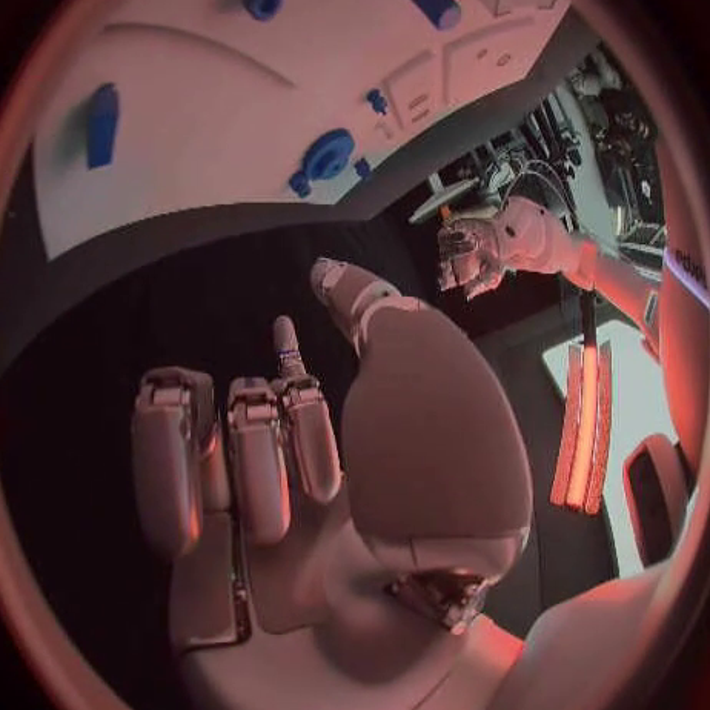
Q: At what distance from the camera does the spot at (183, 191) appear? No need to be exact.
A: ~105 mm
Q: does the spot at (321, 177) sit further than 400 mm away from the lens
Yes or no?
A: no
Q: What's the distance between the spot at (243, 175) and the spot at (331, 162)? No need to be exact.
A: ~91 mm
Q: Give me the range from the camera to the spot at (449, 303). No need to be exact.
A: ~2420 mm
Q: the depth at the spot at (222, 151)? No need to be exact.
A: ~103 mm
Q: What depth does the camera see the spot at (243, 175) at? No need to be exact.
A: ~143 mm
